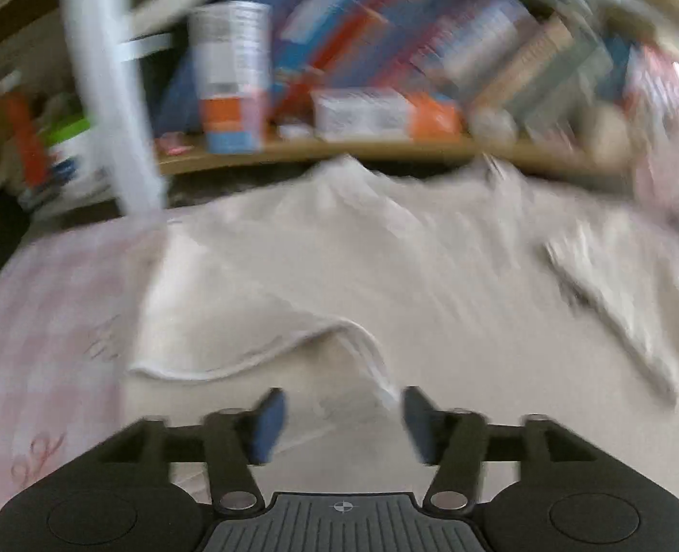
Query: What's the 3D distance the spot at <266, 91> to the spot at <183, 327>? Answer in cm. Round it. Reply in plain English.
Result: approx 24 centimeters
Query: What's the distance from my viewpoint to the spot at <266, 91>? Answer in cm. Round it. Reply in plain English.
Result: It's roughly 31 centimeters from the lens.
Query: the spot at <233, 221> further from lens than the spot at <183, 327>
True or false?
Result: True.
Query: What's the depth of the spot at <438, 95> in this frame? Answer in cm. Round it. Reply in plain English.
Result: 34 centimeters or so.
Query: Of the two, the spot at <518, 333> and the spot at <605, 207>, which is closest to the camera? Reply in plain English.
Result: It looks like the spot at <518, 333> is nearer.
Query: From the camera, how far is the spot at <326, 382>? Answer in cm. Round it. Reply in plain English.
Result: Somewhere near 18 centimeters.
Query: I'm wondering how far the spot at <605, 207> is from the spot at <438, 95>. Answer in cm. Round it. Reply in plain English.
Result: The distance is about 24 centimeters.
